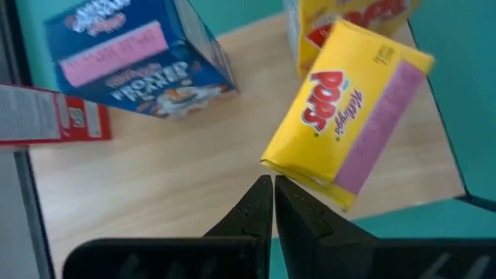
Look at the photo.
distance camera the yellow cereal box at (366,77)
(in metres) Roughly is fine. Close to 0.09 m.
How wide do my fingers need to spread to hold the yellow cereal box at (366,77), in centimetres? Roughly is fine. Around 4 cm, I'd say.
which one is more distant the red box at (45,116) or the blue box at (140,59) The red box is the more distant one.
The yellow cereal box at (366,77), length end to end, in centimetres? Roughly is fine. Maybe 6 cm.
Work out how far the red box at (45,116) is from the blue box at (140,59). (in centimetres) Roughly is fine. Close to 12 cm.
